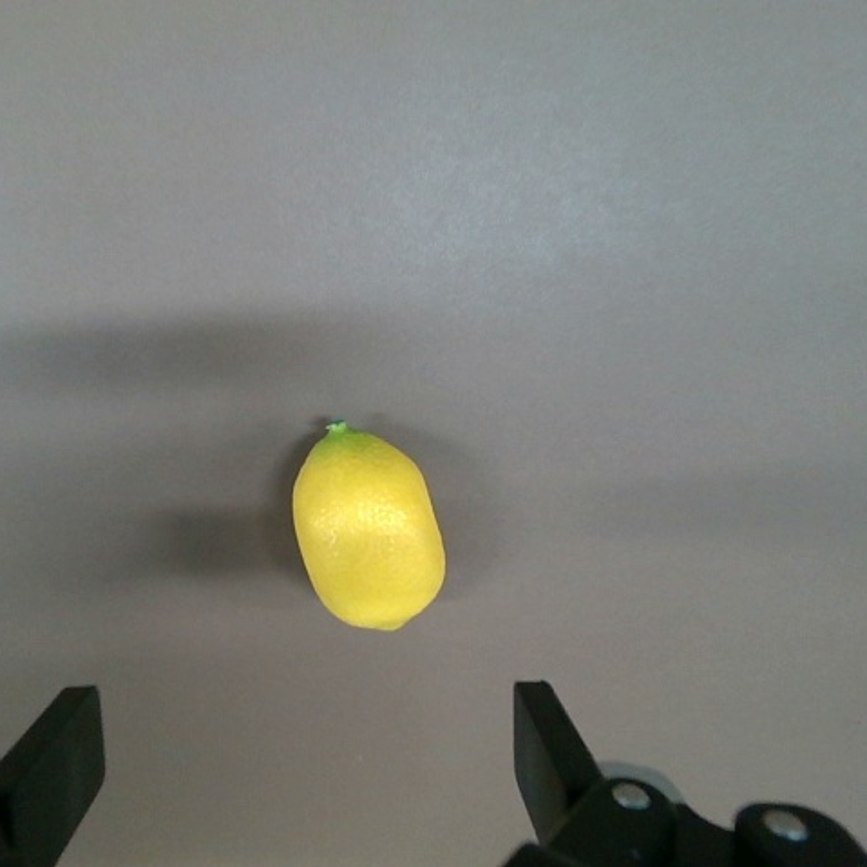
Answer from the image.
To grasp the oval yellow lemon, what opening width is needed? around 5.8 cm
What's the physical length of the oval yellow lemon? around 9.1 cm
